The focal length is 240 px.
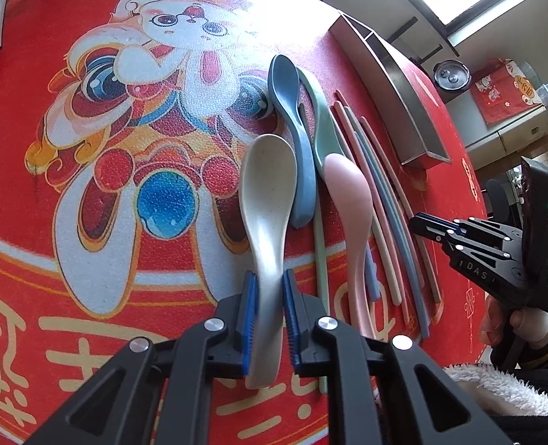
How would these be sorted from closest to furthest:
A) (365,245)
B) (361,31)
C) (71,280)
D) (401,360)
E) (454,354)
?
(401,360)
(71,280)
(365,245)
(454,354)
(361,31)

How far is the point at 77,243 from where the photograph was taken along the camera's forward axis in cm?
9.4

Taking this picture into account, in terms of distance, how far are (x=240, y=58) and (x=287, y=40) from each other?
0.310 feet

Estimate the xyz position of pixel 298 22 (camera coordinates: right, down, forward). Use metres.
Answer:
(0.038, -0.293, 0.264)

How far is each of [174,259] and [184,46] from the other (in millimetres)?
179

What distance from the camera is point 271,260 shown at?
0.119 m

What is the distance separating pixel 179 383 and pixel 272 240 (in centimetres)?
8.7

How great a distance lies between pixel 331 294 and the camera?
0.520 feet

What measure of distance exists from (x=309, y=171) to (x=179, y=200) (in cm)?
8.2

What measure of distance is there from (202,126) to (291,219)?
0.279ft

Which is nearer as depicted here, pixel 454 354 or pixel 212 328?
pixel 212 328

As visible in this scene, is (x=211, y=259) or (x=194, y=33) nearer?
(x=211, y=259)

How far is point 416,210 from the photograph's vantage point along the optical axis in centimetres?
24.7

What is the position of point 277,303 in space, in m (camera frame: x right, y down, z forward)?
(0.002, 0.039, 0.111)

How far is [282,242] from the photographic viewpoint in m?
0.129

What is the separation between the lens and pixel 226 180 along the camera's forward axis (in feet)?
0.474

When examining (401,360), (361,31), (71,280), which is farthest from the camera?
(361,31)

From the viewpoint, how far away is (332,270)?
16.4 cm

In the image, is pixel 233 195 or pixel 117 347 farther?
pixel 233 195

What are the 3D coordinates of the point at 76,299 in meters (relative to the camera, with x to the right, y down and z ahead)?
(-0.098, 0.039, 0.086)

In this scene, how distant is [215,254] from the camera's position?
0.425 ft

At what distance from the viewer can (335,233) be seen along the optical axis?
17.4 cm

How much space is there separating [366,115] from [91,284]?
0.302 meters
